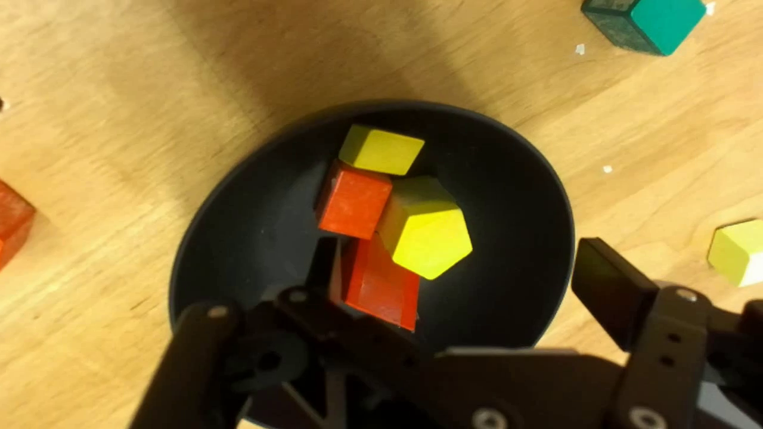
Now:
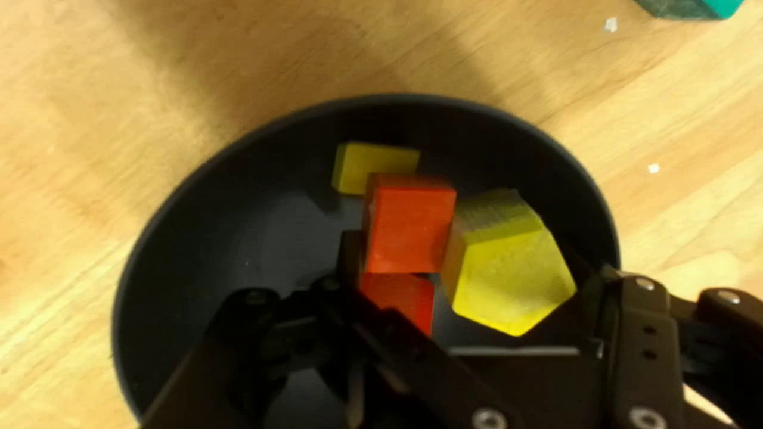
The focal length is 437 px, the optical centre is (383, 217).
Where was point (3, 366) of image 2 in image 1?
[36, 312]
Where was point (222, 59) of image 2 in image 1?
[258, 55]
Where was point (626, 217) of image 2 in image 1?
[582, 209]
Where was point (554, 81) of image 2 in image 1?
[531, 92]
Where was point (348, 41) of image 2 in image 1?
[365, 47]
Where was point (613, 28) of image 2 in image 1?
[581, 52]
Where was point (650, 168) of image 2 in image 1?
[604, 168]
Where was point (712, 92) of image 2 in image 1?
[657, 109]
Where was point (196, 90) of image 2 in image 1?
[233, 79]
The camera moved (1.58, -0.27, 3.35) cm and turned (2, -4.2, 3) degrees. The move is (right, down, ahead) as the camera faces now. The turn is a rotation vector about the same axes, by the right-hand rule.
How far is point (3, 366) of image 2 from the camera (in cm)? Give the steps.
In image 1: (36, 312)
Lens distortion: small
With the camera's turn undone = (36, 312) rotated by (-2, 4.2, -3) degrees = (88, 339)
Shift in x = 88 - 3 = 85 px
Pixels from centre = 88 - 383 = -295 px
Depth = (focal length × move right - pixels from centre × move ahead) / shift = (437 × 1.58 - (-295) × 3.35) / 85 = (690.46 - (-988.25)) / 85 = 1678.71 / 85 = 19.7 cm
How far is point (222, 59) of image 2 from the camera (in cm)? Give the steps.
In image 1: (258, 55)
Lens distortion: small
With the camera's turn undone = (258, 55) rotated by (-2, 4.2, -3) degrees = (286, 81)
Shift in x = 286 - 222 = 64 px
Pixels from centre = 286 - 383 = -97 px
Depth = (focal length × move right - pixels from centre × move ahead) / shift = (437 × 1.58 - (-97) × 3.35) / 64 = (690.46 - (-324.95)) / 64 = 1015.41 / 64 = 15.9 cm
